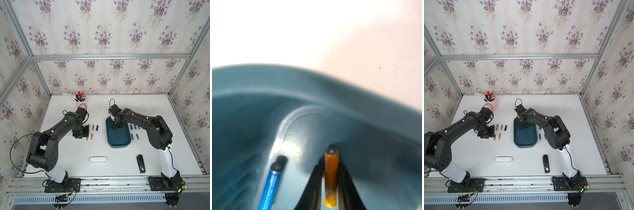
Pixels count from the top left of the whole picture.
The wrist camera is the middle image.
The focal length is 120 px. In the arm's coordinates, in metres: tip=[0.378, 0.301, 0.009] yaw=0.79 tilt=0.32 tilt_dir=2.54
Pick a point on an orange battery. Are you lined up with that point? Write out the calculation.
Orange battery: at (331, 179)
Spot straight below the gripper: (327, 171)
Offset right in the picture ≈ 0.004 m
Offset up in the picture ≈ 0.001 m
Picture right, in the arm's axes = (cos(yaw), sin(yaw)) = (cos(0.79), sin(0.79)) = (0.704, 0.710)
Picture up, in the arm's axes = (-sin(yaw), cos(yaw)) = (-0.710, 0.704)
Move = offset right × picture right + offset up × picture up = 0.004 × (0.704, 0.710) + 0.001 × (-0.710, 0.704) = (0.002, 0.004) m
Goal = tip + move = (0.378, 0.301) + (0.002, 0.004) = (0.380, 0.305) m
Length of the move = √(0.002² + 0.004²) = 0.004 m
Lined up (within 0.02 m)? 0.004 < 0.02, so yes
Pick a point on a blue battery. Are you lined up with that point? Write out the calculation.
Blue battery: at (271, 185)
Spot straight below the gripper: (327, 171)
Offset right in the picture ≈ -0.044 m
Offset up in the picture ≈ -0.007 m
Picture right, in the arm's axes = (cos(yaw), sin(yaw)) = (cos(0.79), sin(0.79)) = (0.704, 0.710)
Picture up, in the arm's axes = (-sin(yaw), cos(yaw)) = (-0.710, 0.704)
Move = offset right × picture right + offset up × picture up = -0.044 × (0.704, 0.710) + (-0.007) × (-0.710, 0.704) = (-0.026, -0.036) m
Goal = tip + move = (0.378, 0.301) + (-0.026, -0.036) = (0.352, 0.265) m
Length of the move = √((-0.026)² + (-0.036)²) = 0.044 m
Lined up (within 0.02 m)? 0.044 ≥ 0.02, so no
